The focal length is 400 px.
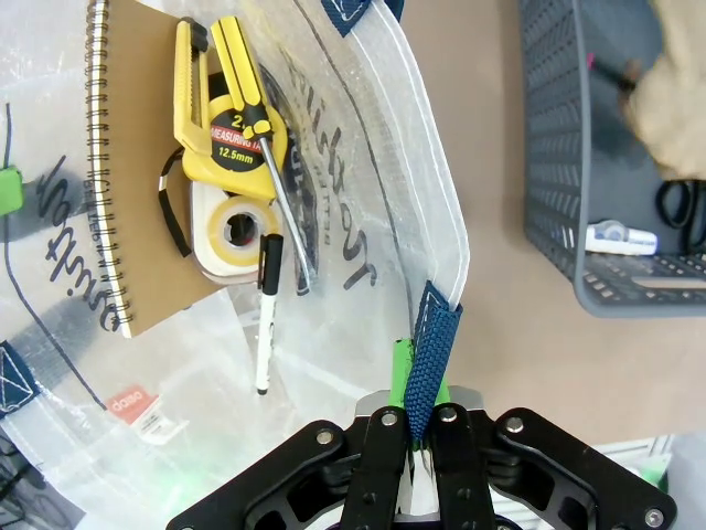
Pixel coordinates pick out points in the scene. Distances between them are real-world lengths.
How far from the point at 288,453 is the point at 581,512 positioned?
74mm

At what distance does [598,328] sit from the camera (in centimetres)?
30.5

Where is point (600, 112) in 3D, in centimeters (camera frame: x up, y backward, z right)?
(13.5, -26.4, 20.7)

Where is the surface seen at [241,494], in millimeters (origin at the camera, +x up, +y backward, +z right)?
(-50, -80, -24)

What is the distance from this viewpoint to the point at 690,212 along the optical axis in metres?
0.261

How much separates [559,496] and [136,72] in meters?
0.249

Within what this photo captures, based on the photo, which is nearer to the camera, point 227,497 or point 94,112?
point 227,497

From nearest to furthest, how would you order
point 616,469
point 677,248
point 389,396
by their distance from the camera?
1. point 616,469
2. point 389,396
3. point 677,248

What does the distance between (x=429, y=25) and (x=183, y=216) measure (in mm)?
238

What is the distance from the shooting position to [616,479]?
68 millimetres

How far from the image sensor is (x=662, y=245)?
0.275 m

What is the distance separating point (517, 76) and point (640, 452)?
0.398 meters

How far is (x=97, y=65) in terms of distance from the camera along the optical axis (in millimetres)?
146

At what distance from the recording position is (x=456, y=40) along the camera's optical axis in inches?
10.82

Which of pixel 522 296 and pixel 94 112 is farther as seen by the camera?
pixel 522 296

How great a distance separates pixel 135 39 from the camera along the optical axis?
0.539 ft

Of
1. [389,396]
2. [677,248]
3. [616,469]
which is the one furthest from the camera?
[677,248]

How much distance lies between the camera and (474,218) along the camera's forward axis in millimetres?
304

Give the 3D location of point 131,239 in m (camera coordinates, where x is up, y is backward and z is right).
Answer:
(0.020, -0.193, -0.115)

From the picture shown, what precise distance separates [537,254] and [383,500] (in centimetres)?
27.8

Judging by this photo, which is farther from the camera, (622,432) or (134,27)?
(622,432)

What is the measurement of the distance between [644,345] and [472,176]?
23.0cm

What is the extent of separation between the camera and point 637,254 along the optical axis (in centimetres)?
27.6
